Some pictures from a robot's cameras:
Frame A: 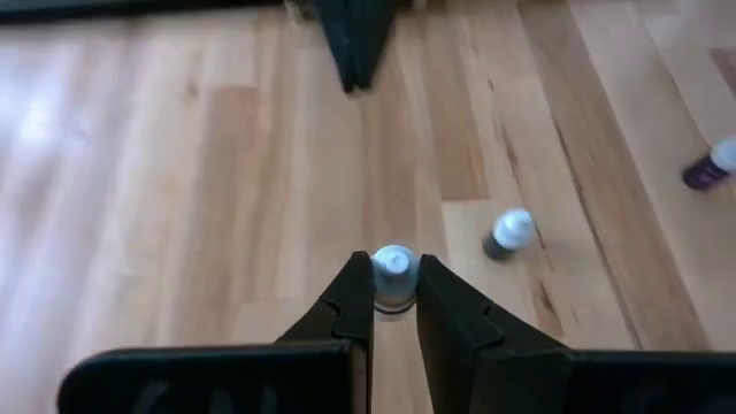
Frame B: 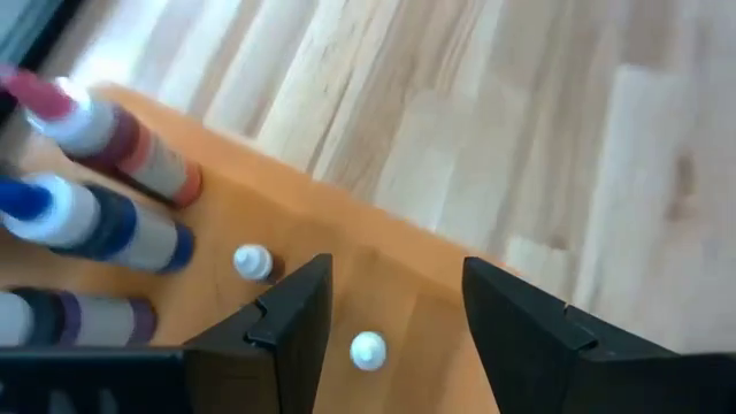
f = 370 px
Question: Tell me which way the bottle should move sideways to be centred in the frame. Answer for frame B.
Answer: Right

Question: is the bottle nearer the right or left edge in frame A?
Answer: Right

